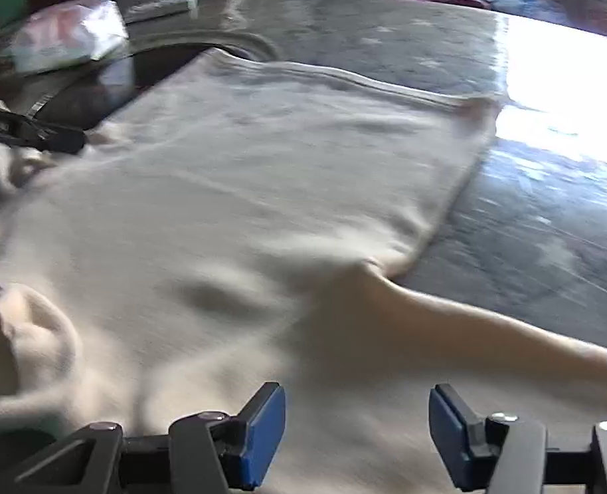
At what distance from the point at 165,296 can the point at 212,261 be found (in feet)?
0.098

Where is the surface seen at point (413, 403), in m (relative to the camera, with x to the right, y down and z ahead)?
(0.042, 0.060, 0.181)

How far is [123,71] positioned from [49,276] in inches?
12.31

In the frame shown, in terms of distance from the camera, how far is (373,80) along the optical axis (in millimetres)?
375

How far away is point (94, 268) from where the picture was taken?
0.817 ft

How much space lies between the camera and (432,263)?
235 millimetres

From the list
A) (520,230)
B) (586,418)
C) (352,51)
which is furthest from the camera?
(352,51)

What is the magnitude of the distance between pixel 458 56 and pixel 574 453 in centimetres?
42.7

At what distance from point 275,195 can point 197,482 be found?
8.66 inches

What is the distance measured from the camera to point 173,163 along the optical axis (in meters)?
0.316

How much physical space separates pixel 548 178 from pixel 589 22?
1.551m

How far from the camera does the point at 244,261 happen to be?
0.240m

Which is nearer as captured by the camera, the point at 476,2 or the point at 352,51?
the point at 352,51

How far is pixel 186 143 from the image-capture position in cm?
33.4

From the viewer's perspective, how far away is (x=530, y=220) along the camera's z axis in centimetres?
25.2

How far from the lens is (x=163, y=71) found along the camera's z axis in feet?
1.518

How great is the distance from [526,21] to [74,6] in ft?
1.760

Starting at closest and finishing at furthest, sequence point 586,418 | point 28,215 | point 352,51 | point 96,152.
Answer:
point 586,418 < point 28,215 < point 96,152 < point 352,51

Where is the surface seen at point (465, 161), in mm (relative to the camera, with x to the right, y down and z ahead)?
(95, -52, 281)

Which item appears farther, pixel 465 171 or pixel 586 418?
pixel 465 171

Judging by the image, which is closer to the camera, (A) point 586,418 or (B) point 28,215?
(A) point 586,418

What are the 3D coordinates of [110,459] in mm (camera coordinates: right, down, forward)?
(-33, 35, 73)

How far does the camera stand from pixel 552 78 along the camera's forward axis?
0.389 metres
